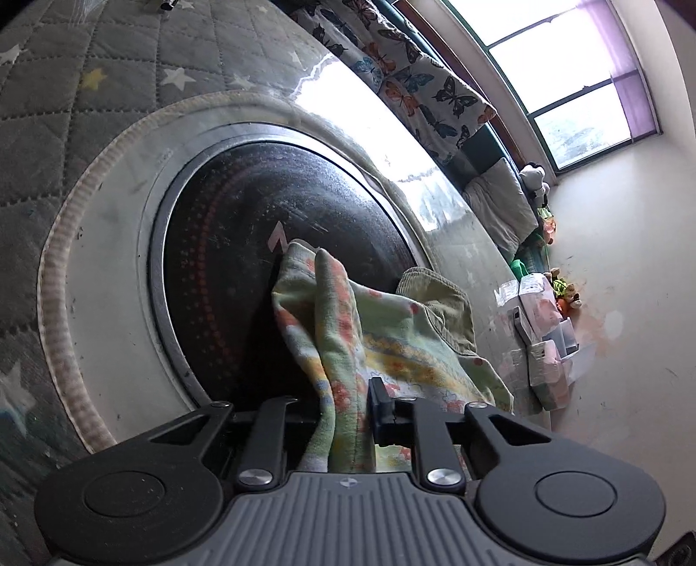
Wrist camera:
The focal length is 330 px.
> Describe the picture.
A black gripper holds a pastel patterned cloth over a round black glass plate on a table, with a butterfly-print fabric, a window and some clutter behind.
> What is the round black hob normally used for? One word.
Cooking
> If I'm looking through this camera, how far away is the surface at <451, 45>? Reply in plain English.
In this image, the depth of the surface at <451, 45> is roughly 1.72 m.
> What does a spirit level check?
It checks whether a surface is perfectly horizontal or vertical.
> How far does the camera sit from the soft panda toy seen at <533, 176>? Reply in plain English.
The estimated depth of the soft panda toy seen at <533, 176> from the camera is 1.87 m.
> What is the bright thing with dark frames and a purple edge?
A window with a purple curtain
